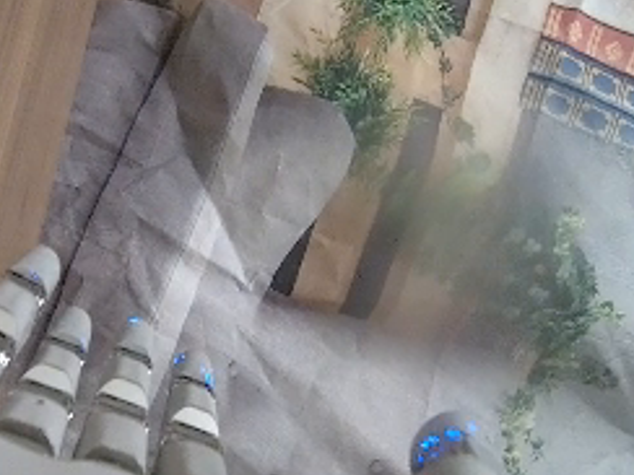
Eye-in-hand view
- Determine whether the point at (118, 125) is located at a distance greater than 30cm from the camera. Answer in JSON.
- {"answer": true}
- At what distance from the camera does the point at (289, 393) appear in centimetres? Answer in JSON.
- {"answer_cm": 53.9}
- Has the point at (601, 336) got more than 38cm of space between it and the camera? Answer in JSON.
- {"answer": true}
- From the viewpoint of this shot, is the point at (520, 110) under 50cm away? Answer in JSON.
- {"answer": false}
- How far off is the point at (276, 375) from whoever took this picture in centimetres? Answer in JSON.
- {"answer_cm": 53.8}
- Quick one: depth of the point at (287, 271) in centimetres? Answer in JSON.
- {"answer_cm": 56.6}
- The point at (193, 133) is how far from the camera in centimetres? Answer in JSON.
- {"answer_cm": 55.5}
